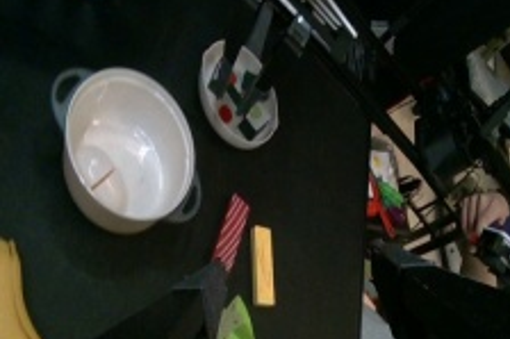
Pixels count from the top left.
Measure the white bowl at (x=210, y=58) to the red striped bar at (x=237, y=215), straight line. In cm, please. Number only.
15.3
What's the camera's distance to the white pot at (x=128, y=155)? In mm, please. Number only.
370
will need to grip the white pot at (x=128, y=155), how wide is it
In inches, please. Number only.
4.7
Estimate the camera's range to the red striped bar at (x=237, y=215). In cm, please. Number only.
43.9
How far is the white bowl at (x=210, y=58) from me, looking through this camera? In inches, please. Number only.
17.6
